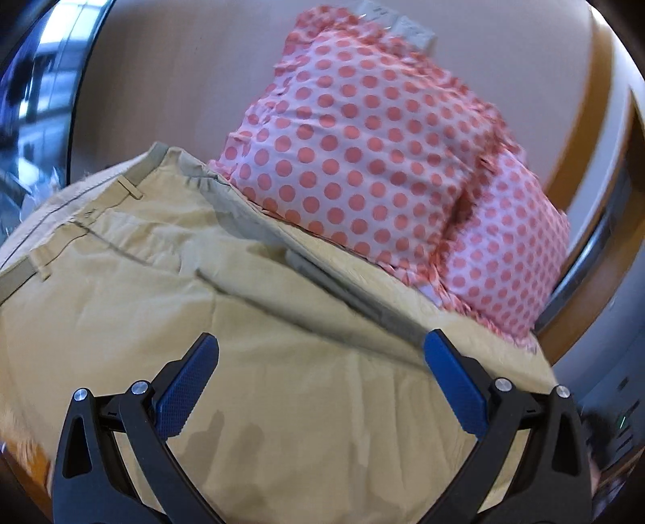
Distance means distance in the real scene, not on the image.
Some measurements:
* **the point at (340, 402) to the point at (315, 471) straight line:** 7.3 cm
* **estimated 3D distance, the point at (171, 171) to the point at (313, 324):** 34.5 cm
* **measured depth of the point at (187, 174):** 36.2 cm
